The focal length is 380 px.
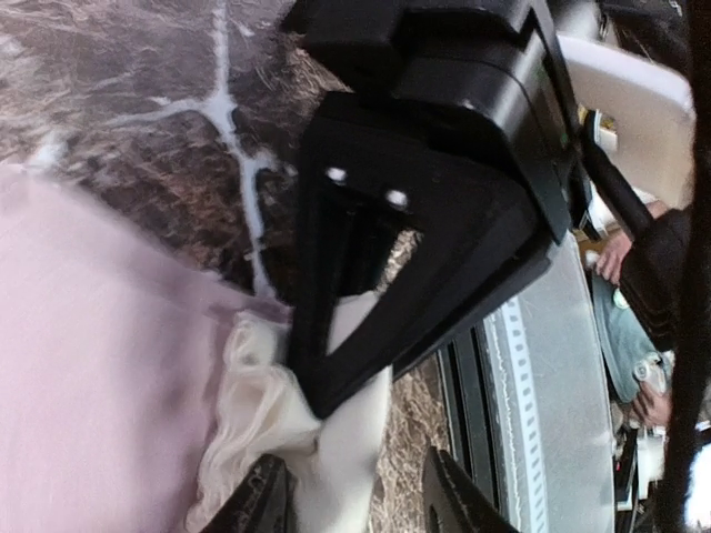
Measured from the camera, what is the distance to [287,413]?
92mm

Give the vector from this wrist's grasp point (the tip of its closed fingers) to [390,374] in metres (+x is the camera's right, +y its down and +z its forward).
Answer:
(0.010, -0.025, 0.008)

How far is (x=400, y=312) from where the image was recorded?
0.275 ft

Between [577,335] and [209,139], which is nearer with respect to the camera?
[209,139]

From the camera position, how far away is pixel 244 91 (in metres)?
0.141

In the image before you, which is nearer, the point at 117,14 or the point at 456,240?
the point at 456,240

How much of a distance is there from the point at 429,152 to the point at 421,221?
15 mm

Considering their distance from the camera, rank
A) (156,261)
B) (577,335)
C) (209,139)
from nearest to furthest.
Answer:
1. (156,261)
2. (209,139)
3. (577,335)

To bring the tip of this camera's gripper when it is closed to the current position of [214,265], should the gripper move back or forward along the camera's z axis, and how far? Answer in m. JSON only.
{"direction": "forward", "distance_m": 0.019}

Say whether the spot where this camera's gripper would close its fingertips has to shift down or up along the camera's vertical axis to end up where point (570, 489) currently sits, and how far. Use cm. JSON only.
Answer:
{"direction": "down", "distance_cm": 15.7}

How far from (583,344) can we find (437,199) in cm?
47.2

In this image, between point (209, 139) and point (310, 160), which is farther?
point (209, 139)

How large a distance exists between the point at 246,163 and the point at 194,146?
2.1 cm

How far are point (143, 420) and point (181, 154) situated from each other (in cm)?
8.1

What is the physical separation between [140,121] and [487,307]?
0.119 m

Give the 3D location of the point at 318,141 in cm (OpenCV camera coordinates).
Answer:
(-0.7, -3.3, 9.7)

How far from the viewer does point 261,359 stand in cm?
9.7

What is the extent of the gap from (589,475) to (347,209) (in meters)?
0.449

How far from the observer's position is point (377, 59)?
0.066 meters

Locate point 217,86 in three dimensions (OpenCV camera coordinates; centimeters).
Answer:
(-5.0, -7.1, 13.1)

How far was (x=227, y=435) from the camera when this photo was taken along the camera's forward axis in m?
0.090

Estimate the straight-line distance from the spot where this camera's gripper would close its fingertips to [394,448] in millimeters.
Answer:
55

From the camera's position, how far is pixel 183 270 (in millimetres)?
103

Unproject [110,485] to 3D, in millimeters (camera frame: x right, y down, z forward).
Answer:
(-57, 53, 70)

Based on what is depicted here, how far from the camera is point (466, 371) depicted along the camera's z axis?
195 mm

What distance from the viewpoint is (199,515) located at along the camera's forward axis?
0.081 meters

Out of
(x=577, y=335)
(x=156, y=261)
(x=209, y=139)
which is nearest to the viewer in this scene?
(x=156, y=261)
